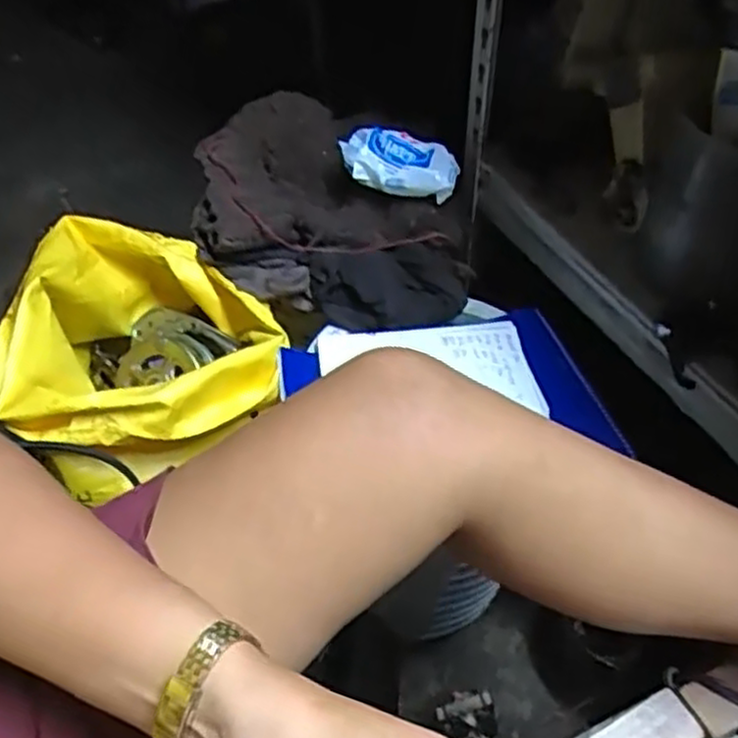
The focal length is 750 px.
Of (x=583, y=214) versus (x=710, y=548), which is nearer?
(x=710, y=548)

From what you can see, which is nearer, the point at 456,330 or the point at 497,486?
the point at 497,486

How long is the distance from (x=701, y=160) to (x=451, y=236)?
0.835ft

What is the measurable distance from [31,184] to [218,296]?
89.4 centimetres

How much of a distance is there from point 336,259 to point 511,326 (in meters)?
0.195

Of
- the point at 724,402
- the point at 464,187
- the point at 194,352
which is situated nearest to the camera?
the point at 724,402

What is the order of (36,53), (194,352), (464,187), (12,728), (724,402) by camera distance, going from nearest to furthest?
(12,728)
(724,402)
(194,352)
(464,187)
(36,53)

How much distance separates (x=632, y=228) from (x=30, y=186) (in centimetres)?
118.3

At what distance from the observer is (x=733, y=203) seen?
66.6 centimetres

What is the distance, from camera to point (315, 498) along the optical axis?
0.413 metres

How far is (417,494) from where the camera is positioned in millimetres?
422

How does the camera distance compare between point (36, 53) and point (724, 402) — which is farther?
point (36, 53)

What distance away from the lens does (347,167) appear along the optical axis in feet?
2.621

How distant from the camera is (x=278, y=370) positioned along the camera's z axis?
2.363ft

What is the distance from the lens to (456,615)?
82.1cm

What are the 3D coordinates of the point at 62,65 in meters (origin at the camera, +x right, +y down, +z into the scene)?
(-0.748, -0.740, 1.835)

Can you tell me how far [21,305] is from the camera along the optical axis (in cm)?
69.3

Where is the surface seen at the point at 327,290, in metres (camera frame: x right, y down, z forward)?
(-0.043, -0.081, 0.780)

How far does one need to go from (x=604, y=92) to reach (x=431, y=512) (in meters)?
0.570

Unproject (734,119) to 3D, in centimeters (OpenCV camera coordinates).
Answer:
(34.9, -23.8, 71.9)

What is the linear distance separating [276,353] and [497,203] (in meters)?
0.324

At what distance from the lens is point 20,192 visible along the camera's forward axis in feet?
4.785

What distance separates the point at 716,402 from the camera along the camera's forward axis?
66.0cm
